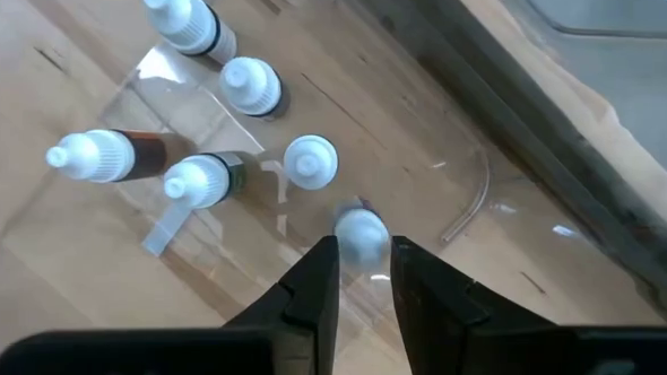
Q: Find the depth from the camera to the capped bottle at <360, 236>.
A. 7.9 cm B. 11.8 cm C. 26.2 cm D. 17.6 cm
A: B
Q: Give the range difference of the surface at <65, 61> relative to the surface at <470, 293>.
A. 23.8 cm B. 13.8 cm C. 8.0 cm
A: C
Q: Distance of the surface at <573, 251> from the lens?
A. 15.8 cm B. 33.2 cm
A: A
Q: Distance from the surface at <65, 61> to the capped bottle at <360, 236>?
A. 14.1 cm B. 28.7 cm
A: A
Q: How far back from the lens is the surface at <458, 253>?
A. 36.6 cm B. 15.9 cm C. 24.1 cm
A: B
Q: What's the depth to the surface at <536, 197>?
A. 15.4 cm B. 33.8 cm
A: A
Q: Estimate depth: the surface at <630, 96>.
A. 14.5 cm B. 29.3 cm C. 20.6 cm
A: A
